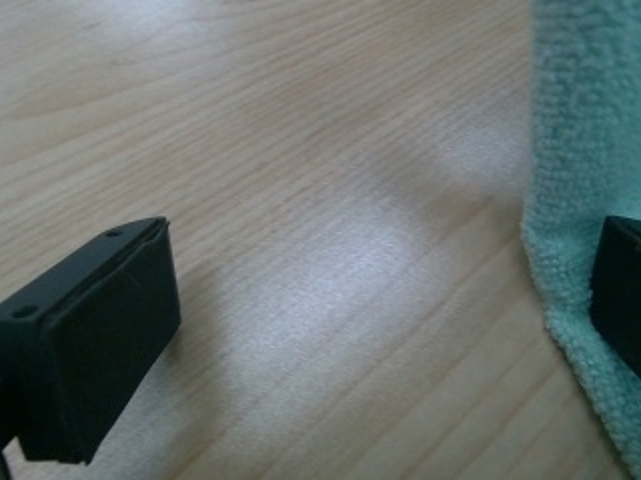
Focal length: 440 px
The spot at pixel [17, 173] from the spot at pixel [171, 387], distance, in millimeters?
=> 73 mm
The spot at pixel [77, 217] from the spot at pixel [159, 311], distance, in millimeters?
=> 47 mm
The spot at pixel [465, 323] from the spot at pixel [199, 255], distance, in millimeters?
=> 64 mm
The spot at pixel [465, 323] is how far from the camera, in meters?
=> 0.095 m
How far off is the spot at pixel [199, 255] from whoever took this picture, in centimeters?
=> 10.6 cm
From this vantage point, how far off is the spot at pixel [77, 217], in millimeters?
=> 112 mm
